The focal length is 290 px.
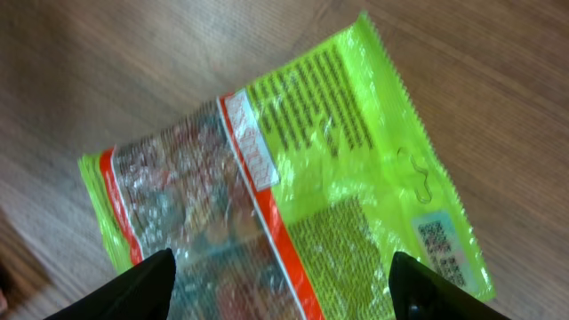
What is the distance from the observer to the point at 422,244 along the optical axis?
0.146m

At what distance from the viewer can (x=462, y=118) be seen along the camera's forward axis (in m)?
0.146

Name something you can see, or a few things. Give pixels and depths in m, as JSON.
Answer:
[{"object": "bag", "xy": [293, 169], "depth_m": 0.152}, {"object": "small code label", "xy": [441, 240], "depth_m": 0.144}]

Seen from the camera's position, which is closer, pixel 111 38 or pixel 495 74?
pixel 495 74

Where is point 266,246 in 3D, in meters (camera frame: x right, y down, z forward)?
(-0.008, 0.047, 0.154)

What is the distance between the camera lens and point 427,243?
0.476ft

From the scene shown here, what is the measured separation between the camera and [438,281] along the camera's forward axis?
71 mm

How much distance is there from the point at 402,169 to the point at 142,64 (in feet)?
0.511

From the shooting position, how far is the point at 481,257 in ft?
0.468

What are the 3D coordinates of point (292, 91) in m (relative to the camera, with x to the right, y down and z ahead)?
(0.005, -0.036, 0.154)

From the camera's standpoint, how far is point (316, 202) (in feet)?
0.497

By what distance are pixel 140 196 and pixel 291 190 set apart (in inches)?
3.37

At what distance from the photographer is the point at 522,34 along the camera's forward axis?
0.143m

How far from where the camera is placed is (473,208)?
0.473ft

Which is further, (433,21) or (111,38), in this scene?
(111,38)

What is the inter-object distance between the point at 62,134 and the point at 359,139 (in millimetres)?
173

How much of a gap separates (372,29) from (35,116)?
203 mm
